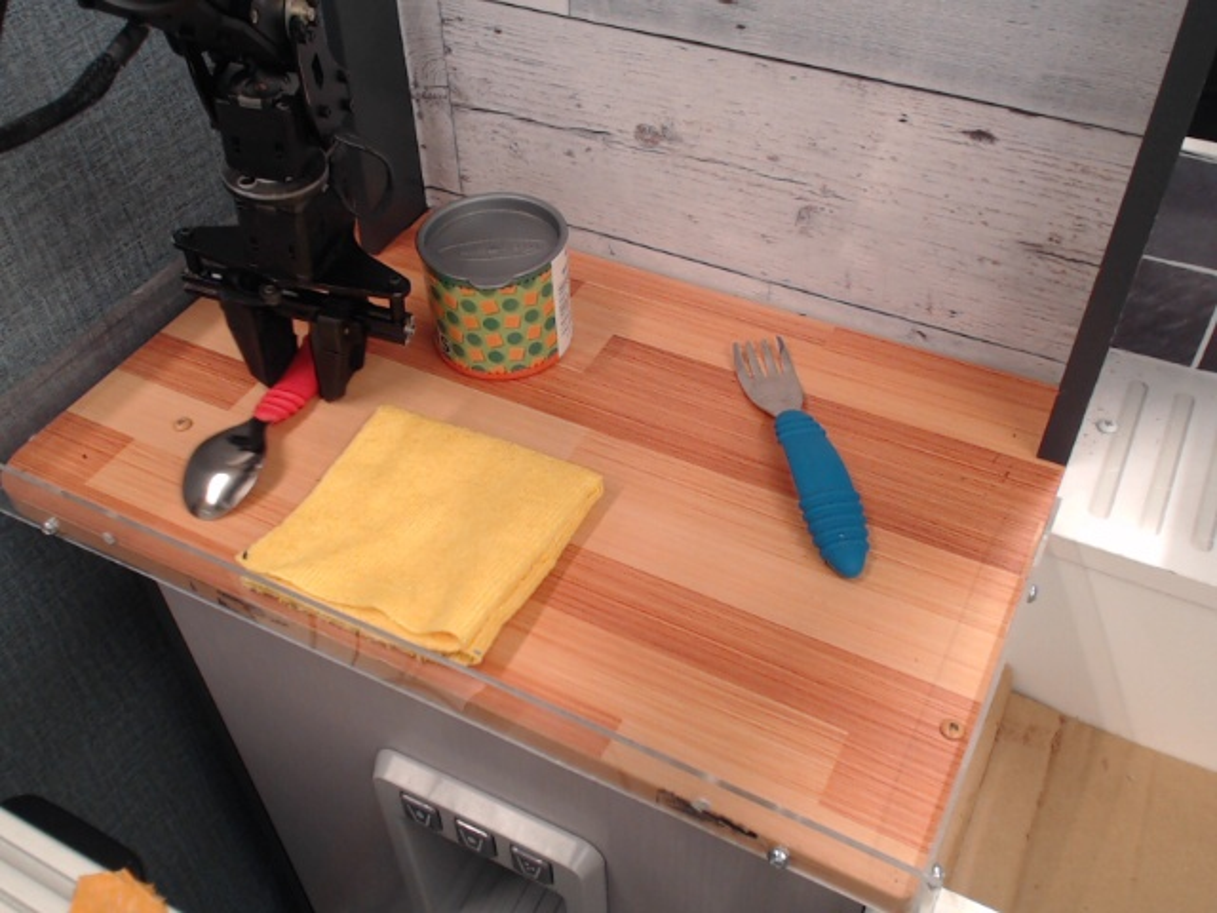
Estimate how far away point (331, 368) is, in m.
0.496
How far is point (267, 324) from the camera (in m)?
0.508
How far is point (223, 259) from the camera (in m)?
0.475
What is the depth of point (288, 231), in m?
0.450
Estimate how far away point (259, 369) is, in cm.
51.1
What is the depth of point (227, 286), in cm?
48.5
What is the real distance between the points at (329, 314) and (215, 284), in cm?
5.5
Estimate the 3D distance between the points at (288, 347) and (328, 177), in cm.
10.8
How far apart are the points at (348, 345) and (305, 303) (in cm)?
2.5
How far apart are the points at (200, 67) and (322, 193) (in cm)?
6.6
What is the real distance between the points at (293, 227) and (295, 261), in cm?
1.7
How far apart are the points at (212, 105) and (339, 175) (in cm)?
6.0
